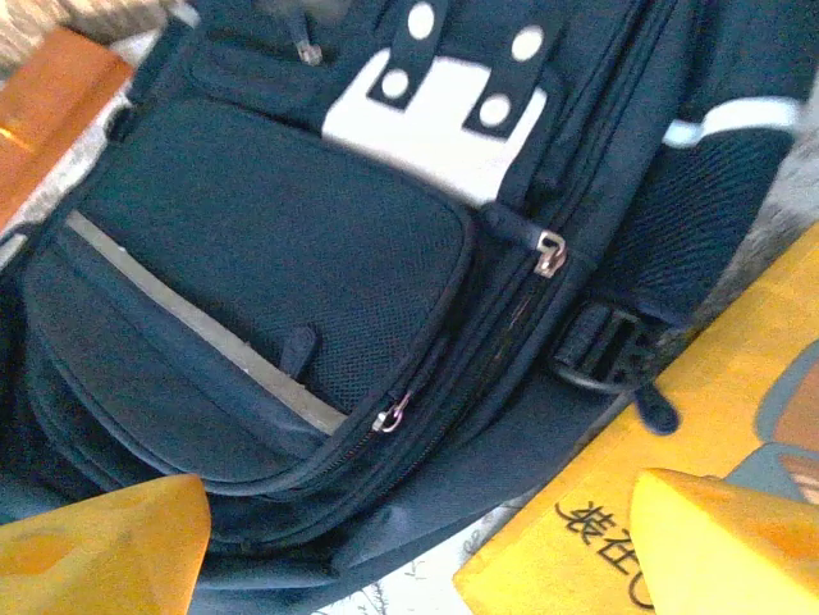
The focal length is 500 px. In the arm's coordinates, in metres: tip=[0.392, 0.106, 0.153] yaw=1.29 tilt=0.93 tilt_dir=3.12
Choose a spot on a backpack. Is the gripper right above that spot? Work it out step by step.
Backpack: at (376, 244)
Where the gripper would land: (516, 521)
Error right in the image ~ -0.041 m
Error up in the image ~ 0.108 m
Image right, in the arm's axes = (cos(yaw), sin(yaw)) = (cos(1.29), sin(1.29)) = (0.277, 0.961)
Image up, in the arm's axes = (-sin(yaw), cos(yaw)) = (-0.961, 0.277)
Move = error right * image right + error up * image up = -0.041 * (0.277, 0.961) + 0.108 * (-0.961, 0.277) = (-0.115, -0.009) m
Target = tip + move = (0.392, 0.106) + (-0.115, -0.009) = (0.277, 0.097) m
Length of the move = sqrt((-0.115)**2 + (-0.009)**2) = 0.115 m
Lined up (within 0.02 m)? 0.115 >= 0.02, so no
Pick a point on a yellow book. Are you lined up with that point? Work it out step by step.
Yellow book: at (744, 387)
Where the gripper would land: (516, 521)
Error right in the image ~ 0.091 m
Error up in the image ~ 0.043 m
Image right, in the arm's axes = (cos(yaw), sin(yaw)) = (cos(1.29), sin(1.29)) = (0.277, 0.961)
Image up, in the arm's axes = (-sin(yaw), cos(yaw)) = (-0.961, 0.277)
Move = error right * image right + error up * image up = 0.091 * (0.277, 0.961) + 0.043 * (-0.961, 0.277) = (-0.016, 0.099) m
Target = tip + move = (0.392, 0.106) + (-0.016, 0.099) = (0.376, 0.205) m
Length of the move = sqrt((-0.016)**2 + 0.099**2) = 0.100 m
Lined up (within 0.02 m)? 0.100 >= 0.02, so no
